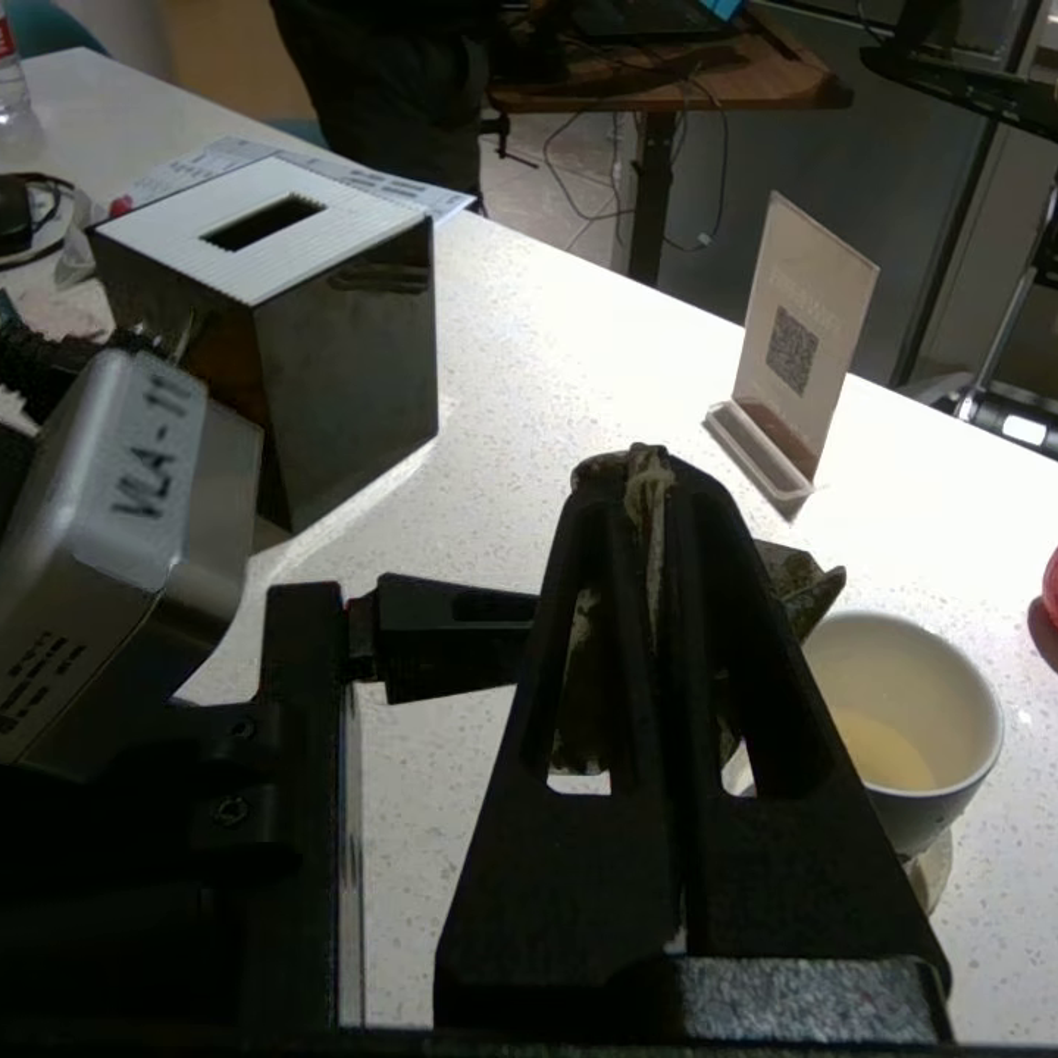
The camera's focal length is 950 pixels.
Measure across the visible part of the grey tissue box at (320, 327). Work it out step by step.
Real span ≈ 20.4 cm
Opposite edges: (204, 180), (416, 449)
Span in pixels = √((416 − 204)² + (449 − 180)²) = 342 px
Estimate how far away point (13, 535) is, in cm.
11.7
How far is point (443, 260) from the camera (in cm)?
82.6
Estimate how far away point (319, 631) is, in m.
0.206
